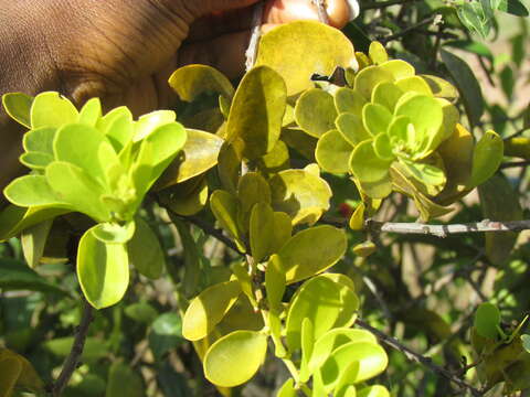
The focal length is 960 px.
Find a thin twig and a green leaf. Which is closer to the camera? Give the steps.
Thin twig: pixel (407, 30), depth ≈ 49.0 cm
Green leaf: pixel (306, 49), depth ≈ 38.4 cm
Compare the depths: 38.4 < 49.0
Closer: green leaf
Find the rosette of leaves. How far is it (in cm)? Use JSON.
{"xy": [396, 135], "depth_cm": 34.7}
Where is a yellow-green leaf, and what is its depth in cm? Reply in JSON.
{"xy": [235, 357], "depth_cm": 34.6}
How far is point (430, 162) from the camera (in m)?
0.360
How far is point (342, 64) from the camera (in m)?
0.387
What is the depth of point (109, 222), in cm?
32.2
